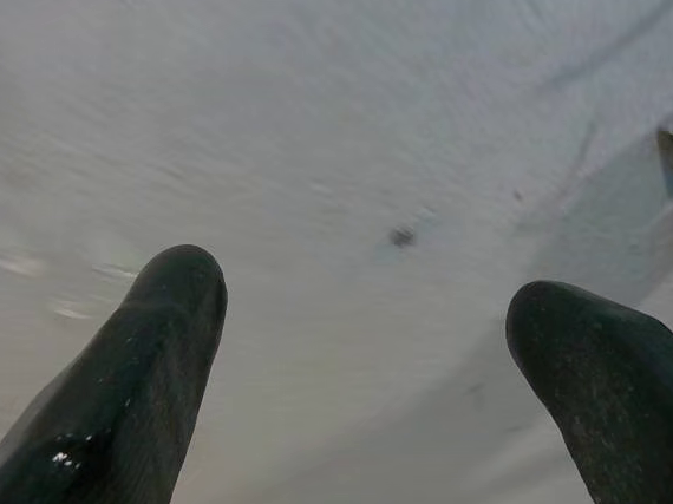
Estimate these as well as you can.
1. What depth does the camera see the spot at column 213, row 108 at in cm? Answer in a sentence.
That's 16.2cm.
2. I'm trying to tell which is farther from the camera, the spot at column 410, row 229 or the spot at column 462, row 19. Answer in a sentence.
The spot at column 410, row 229, it's more distant.
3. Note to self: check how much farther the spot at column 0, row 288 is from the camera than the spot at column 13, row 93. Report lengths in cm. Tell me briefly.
Just about 3.5cm.
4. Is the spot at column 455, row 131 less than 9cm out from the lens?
No
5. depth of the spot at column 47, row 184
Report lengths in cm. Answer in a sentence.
It's roughly 17.6cm from the lens.
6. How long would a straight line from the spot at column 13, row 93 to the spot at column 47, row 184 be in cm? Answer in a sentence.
That's roughly 3.2cm.
